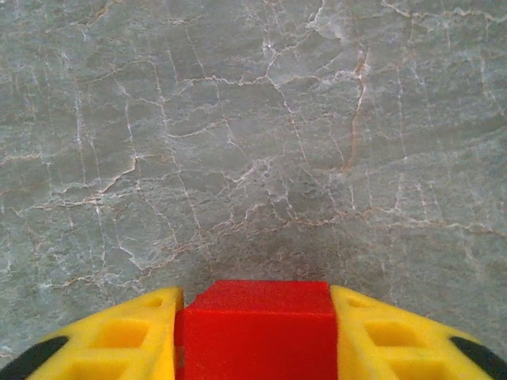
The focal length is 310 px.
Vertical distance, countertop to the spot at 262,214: 0.0 cm
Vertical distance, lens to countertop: 10.8 cm
